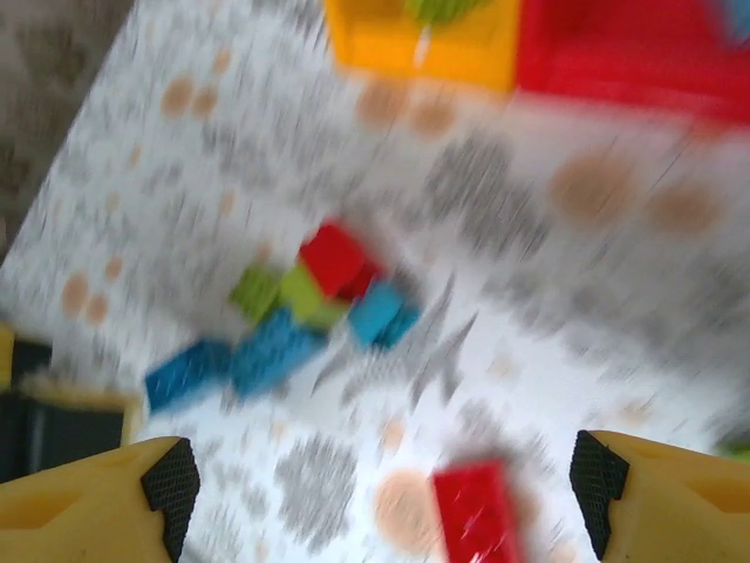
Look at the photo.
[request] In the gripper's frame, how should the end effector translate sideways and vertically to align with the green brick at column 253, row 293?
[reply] left 8.0cm, then down 6.0cm
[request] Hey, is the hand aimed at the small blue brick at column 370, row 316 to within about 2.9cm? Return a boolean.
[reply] false
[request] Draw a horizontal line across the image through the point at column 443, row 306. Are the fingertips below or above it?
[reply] below
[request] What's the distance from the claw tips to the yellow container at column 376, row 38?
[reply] ~24.3cm
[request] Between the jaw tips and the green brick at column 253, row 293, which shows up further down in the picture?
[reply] the jaw tips
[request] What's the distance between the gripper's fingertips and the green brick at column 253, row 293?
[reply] ~21.9cm
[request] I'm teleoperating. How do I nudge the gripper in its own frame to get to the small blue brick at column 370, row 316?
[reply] left 0.4cm, then down 4.8cm, then forward 14.4cm
